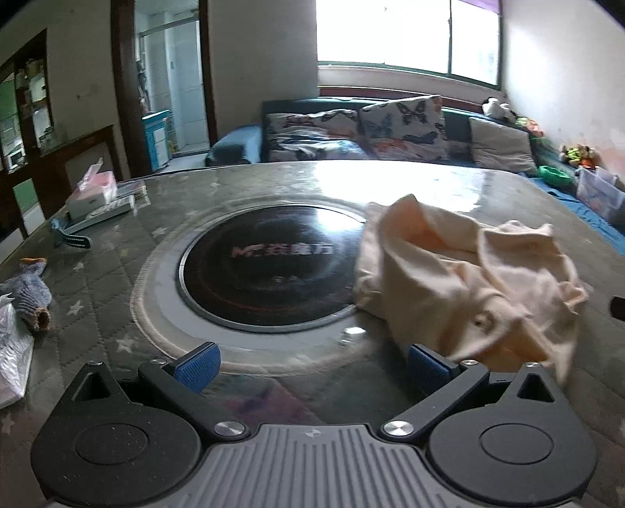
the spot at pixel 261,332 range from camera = 0.7 feet.
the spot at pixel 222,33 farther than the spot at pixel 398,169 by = 3.0 feet.
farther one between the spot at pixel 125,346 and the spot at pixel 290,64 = The spot at pixel 290,64.
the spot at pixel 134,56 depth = 5.1 feet.
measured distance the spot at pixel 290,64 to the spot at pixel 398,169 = 5.7 feet.
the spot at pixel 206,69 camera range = 5.3 feet.
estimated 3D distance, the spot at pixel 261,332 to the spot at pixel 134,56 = 8.9 feet.
